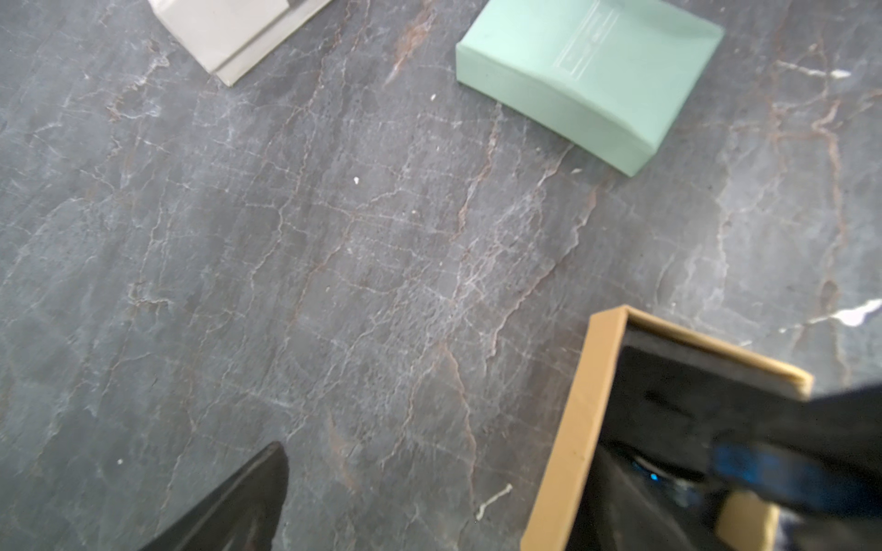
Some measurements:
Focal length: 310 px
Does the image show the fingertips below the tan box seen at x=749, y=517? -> no
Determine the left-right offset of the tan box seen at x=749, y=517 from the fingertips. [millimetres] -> right 78 mm
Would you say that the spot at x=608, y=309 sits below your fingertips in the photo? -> no
